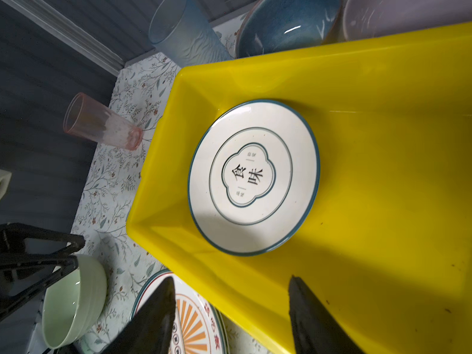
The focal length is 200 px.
**Do you know how far the fingertips are from the white plate at column 254, row 167?
A) 15 inches
B) 8 inches**
B)

